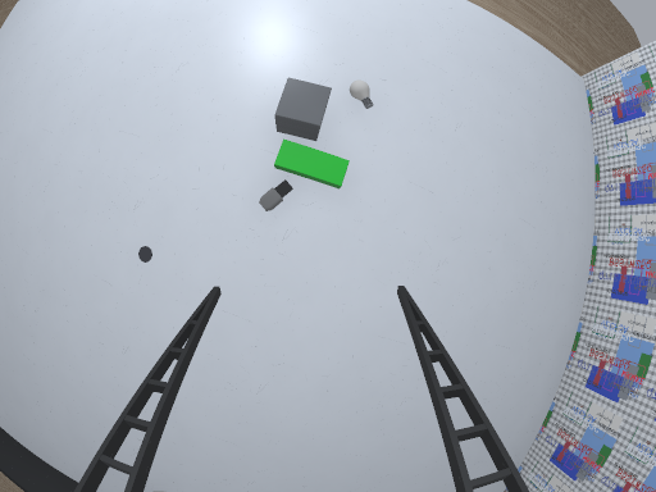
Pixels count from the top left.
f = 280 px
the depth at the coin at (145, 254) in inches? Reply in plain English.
The distance between the lens and the coin at (145, 254) is 12.1 inches.

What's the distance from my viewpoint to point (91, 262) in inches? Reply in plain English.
The range from the camera to point (91, 262) is 11.7 inches.

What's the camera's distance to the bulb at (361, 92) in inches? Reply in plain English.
The bulb at (361, 92) sits 12.5 inches from the camera.

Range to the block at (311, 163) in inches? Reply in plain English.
From the lens, the block at (311, 163) is about 12.4 inches away.

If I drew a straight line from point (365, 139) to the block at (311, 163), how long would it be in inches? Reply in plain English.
The real-world distance between point (365, 139) and the block at (311, 163) is approximately 3.2 inches.

